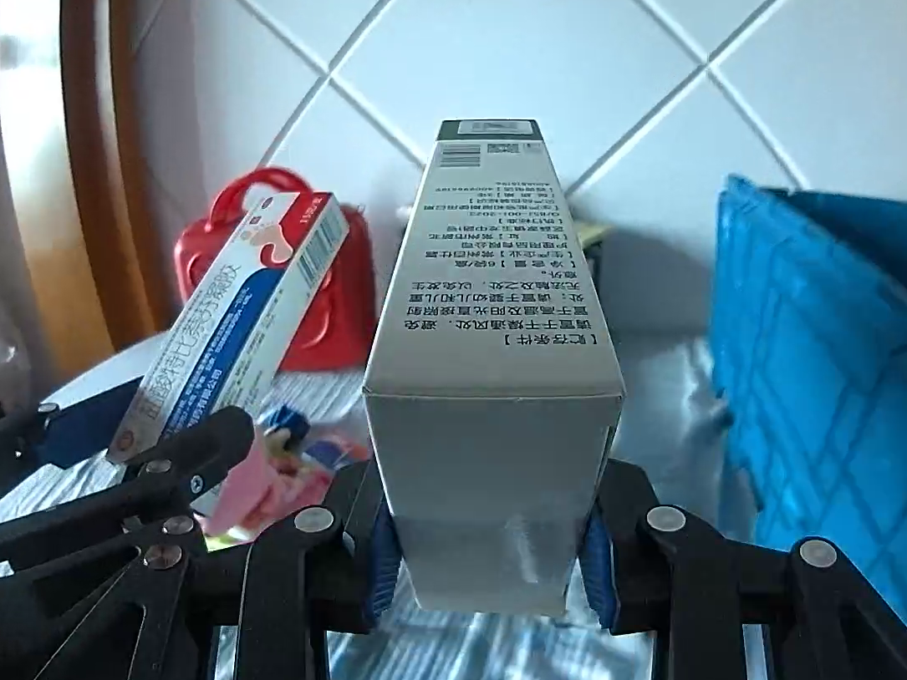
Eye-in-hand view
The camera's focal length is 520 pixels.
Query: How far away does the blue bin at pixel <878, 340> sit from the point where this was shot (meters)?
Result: 0.207m
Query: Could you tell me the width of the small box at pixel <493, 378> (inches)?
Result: 1.4in
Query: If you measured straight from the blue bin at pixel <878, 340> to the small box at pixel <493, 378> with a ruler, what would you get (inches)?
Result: 9.5in
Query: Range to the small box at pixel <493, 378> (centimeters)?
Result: 6.7cm
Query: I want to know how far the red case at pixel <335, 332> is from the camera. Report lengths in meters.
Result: 0.705m
